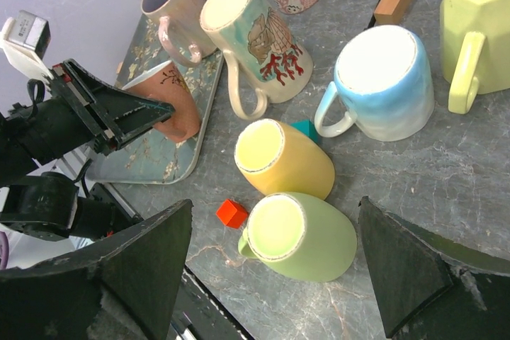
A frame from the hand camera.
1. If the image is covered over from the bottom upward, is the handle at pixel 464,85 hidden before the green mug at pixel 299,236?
No.
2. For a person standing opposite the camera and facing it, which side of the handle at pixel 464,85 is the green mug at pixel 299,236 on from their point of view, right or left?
Right.
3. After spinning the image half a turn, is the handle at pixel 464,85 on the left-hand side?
Yes.
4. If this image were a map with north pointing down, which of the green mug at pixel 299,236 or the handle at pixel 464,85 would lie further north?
The green mug.
